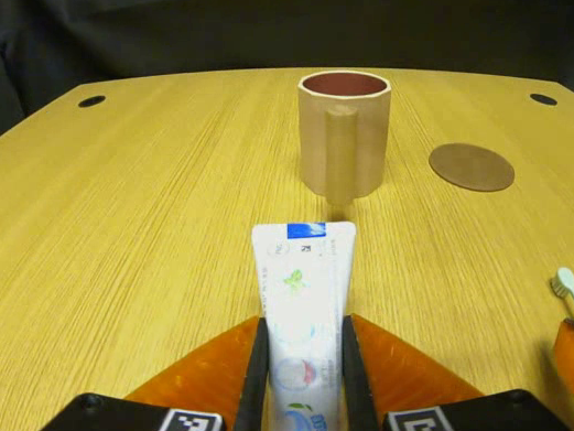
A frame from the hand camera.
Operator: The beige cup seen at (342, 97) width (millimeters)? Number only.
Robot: 66
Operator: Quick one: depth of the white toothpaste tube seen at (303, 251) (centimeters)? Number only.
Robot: 13.5
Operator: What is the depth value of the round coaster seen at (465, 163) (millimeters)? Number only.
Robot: 332
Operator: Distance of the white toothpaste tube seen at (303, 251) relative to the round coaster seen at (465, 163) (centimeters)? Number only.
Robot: 26.2
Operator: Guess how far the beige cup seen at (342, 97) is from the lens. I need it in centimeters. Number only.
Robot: 24.1
